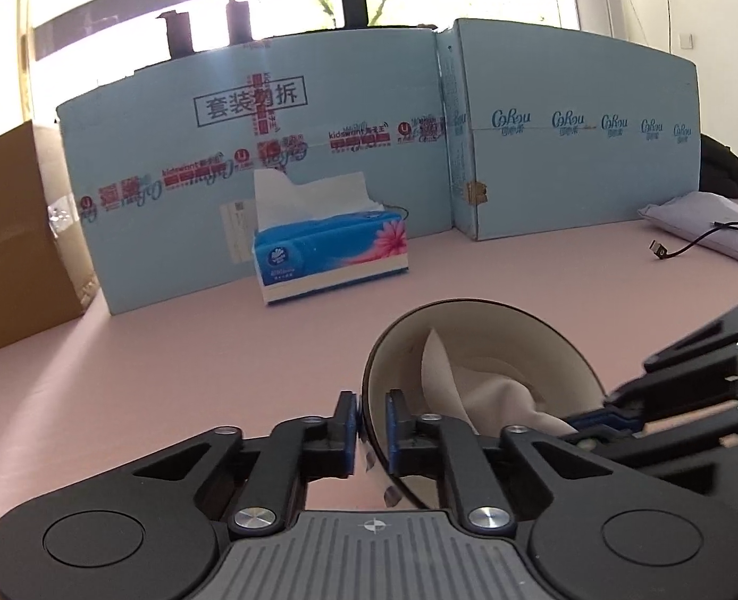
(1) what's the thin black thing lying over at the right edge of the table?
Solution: it's a black cable with a plug on its end.
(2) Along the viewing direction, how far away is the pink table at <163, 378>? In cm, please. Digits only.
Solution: 30
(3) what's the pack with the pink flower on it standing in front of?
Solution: it's standing in front of a light blue cardboard panel with printing on it.
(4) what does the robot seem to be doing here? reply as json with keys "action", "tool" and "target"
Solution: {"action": "wiping", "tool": "pale cloth", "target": "inside of the bowl"}
